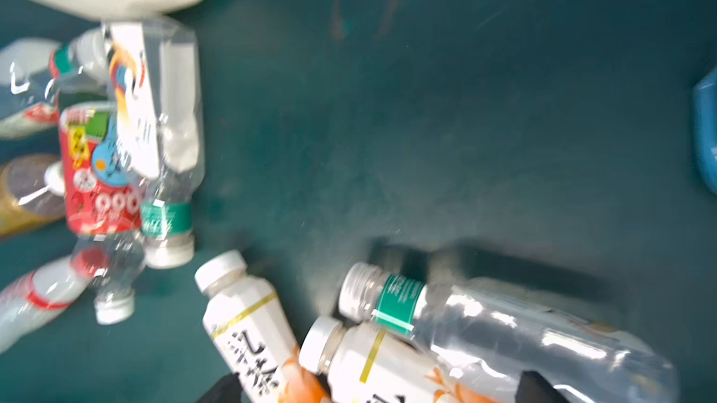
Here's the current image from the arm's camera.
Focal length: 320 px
Poking the bottle at [244, 321] so it moves away from the image's vertical centre line: right or left side? Answer in JSON.
Answer:
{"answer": "right"}
To close the sideways distance to the bottle at [244, 321], should the arm shift left or right as seen by the wrist camera? Answer in JSON.
Answer:
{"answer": "left"}
